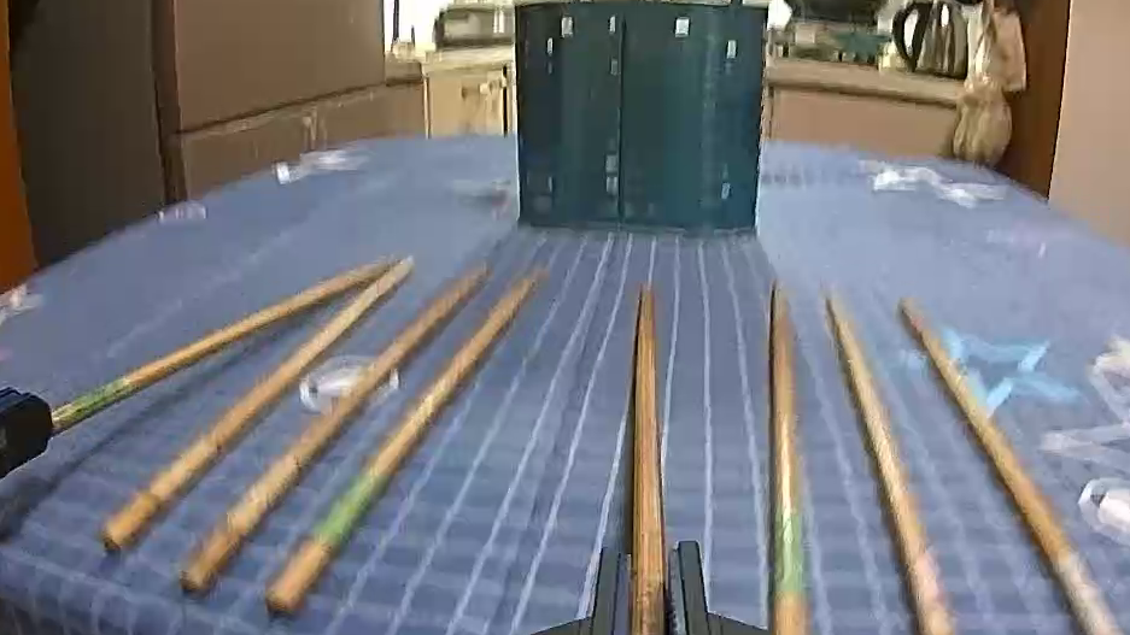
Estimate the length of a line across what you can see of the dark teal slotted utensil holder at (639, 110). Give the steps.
Actual size ≈ 14.3 cm
Edge pixels: (516, 110), (761, 120)
Size in the image = √((761 − 516)² + (120 − 110)²) = 245 px
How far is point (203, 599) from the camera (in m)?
0.145
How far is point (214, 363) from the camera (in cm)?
26.1
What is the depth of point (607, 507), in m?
0.188
